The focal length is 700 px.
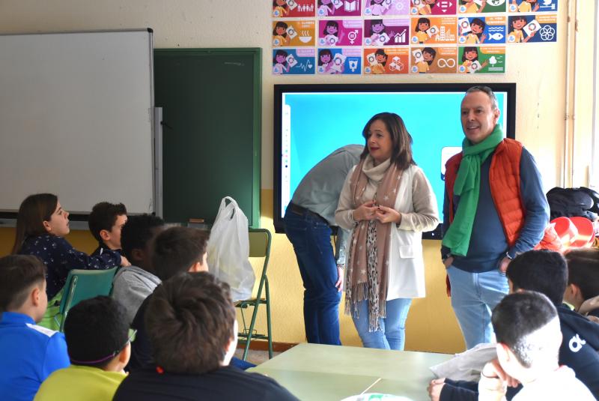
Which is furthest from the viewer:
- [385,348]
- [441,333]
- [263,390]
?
[441,333]

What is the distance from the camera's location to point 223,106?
4602 millimetres

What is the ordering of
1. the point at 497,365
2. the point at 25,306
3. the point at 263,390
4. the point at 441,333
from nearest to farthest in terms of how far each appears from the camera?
1. the point at 263,390
2. the point at 497,365
3. the point at 25,306
4. the point at 441,333

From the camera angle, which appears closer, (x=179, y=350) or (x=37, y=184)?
(x=179, y=350)

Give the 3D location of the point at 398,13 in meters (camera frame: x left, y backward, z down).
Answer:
(-0.62, -4.38, -1.17)

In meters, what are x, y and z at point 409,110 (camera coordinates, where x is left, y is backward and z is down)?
(-0.69, -4.36, -0.56)

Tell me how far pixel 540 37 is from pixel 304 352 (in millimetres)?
2881

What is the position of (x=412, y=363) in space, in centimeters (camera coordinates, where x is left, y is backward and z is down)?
(-34, -210, 49)

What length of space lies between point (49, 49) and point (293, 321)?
2437 millimetres

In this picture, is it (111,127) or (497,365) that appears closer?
(497,365)

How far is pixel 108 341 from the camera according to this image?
1.60 m

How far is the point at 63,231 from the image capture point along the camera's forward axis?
3479 millimetres

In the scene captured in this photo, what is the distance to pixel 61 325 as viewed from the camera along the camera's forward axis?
300 centimetres

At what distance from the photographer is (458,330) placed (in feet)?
14.6

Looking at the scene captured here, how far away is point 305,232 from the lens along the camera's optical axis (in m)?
3.66

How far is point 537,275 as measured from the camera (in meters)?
1.95

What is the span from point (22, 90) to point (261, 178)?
173 cm

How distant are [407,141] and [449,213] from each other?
0.39 metres

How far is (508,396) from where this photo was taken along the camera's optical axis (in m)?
1.65

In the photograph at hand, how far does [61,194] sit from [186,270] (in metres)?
2.74

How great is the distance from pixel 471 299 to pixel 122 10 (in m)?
3.21

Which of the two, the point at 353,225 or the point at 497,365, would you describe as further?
the point at 353,225

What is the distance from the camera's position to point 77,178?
4.70 meters
